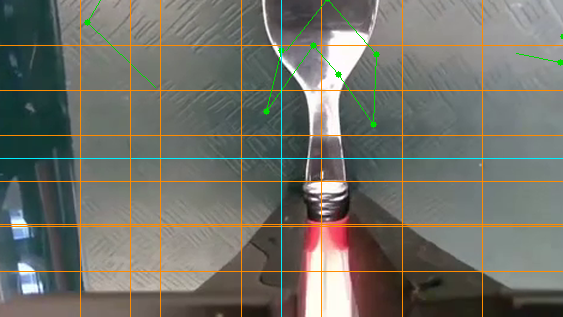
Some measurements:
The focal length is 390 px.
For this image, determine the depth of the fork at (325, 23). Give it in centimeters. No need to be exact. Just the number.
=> 9
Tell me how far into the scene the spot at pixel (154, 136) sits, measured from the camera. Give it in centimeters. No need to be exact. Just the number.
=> 10
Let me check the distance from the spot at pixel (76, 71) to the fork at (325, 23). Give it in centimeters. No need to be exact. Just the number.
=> 6
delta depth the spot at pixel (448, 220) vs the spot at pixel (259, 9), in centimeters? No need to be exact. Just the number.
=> 2
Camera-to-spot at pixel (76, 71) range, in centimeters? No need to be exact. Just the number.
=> 10
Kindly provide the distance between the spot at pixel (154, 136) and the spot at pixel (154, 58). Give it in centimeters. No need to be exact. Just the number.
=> 2
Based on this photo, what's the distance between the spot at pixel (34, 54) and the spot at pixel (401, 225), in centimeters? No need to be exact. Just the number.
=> 9
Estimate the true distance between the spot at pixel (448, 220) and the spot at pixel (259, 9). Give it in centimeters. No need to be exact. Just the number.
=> 8
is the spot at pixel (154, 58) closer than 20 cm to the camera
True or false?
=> true
